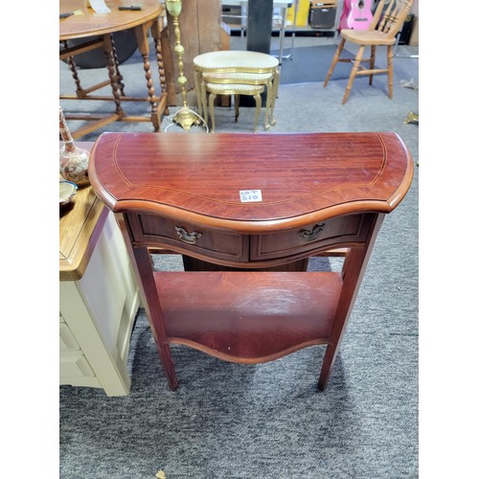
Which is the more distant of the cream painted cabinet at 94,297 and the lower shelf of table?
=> The lower shelf of table.
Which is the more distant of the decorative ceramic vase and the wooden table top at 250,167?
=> The decorative ceramic vase.
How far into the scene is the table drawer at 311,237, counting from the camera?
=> About 1.05 m.
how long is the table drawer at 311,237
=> About 0.29 m.
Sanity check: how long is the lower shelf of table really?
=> About 0.56 m.
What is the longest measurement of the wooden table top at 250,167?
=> About 0.75 m.
